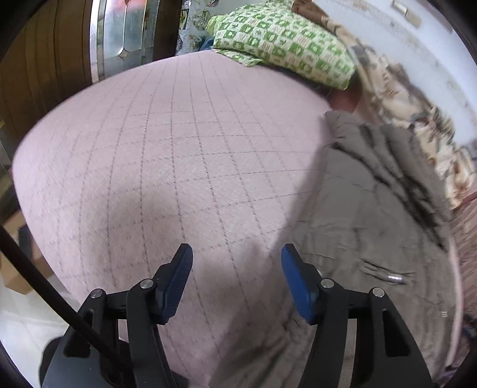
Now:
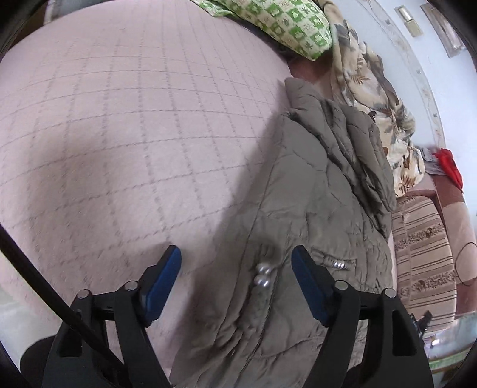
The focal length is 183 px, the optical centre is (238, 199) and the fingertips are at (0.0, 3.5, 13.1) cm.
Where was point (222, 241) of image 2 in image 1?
[277, 255]
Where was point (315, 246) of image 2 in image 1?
[367, 258]
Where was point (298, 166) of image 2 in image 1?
[343, 187]
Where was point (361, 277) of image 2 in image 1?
[420, 292]
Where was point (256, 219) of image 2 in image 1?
[306, 234]
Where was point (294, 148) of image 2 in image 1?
[337, 173]
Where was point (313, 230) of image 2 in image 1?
[364, 244]
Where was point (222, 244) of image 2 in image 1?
[277, 257]
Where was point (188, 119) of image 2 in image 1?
[242, 159]
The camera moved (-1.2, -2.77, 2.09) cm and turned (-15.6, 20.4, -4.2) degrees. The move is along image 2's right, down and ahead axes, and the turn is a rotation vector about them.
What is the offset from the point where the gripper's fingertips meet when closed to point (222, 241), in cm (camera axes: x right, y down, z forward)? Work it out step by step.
Same point in image 1: (277, 255)
Lens distortion: small
Corrected for the turn = (277, 255) rotated by (15.6, -20.4, 4.2) degrees = (208, 203)
Shift in y = 203 − 241 = -38 px
Pixels from centre = 203 − 199 = 4 px
Depth = (focal length × move down − pixels from centre × move ahead) / shift = (183 × (-2.77) − 4 × 2.09) / (-38) = (-506.91 − 8.36) / (-38) = -515.27 / (-38) = 13.6 cm
Right of the camera = (x − centre x) × depth / focal length = (222 − 238) × 13.6 / 183 = -1.2 cm
Down from the camera = (y − centre y) × depth / focal length = (241 − 199) × 13.6 / 183 = 3.1 cm
Offset = (right, down, depth) − fingertips = (-1.2, 3.1, 13.6) − (0.0, 3.5, 13.1) = (-1.2, -0.4, 0.5) cm
Would closing now pinch that exact spot? maybe
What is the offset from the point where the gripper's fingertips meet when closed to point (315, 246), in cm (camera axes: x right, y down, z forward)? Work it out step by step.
Same point in image 1: (367, 258)
Lens distortion: too large to triangulate
Depth by eye ≈ 17.0 cm
Right of the camera ≈ 7.9 cm
Down from the camera ≈ 4.7 cm
Offset = (right, down, depth) − fingertips = (7.9, 4.7, 17.0) − (0.0, 3.5, 13.1) = (7.9, 1.2, 3.9) cm
Would closing now pinch that exact spot? no
